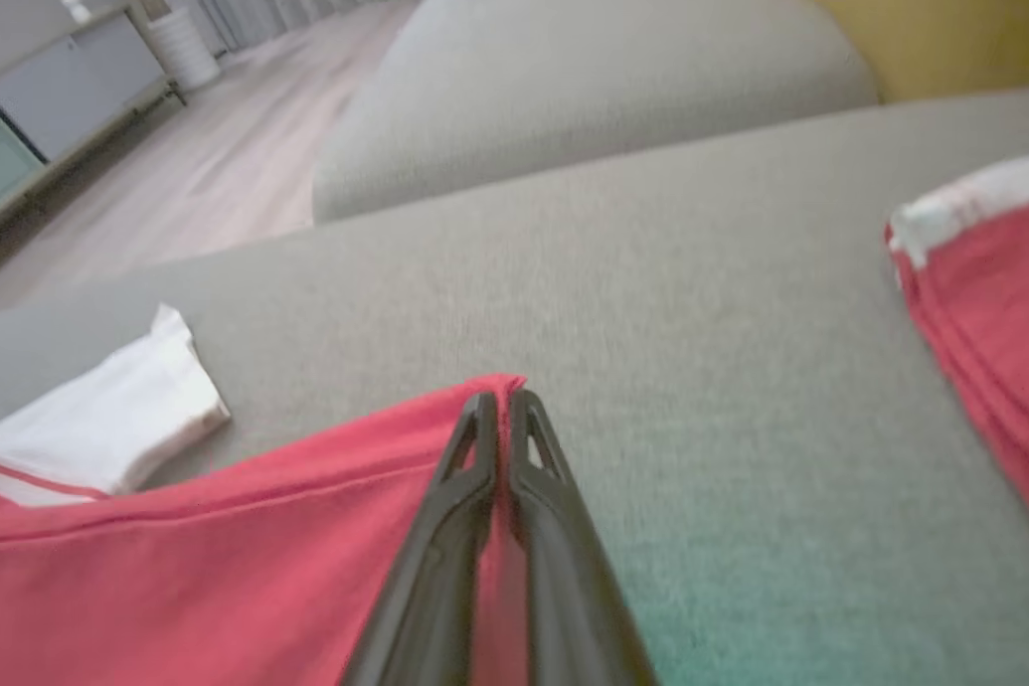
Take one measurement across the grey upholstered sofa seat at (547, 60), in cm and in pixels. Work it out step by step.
Real span ~ 48.8 cm
Opposite edges: (351, 103), (812, 4)
Span in pixels = sqrt((812 - 351)**2 + (103 - 4)**2) = 472 px
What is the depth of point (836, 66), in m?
0.390
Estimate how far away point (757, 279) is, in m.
0.190
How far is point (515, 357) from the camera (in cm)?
19.3
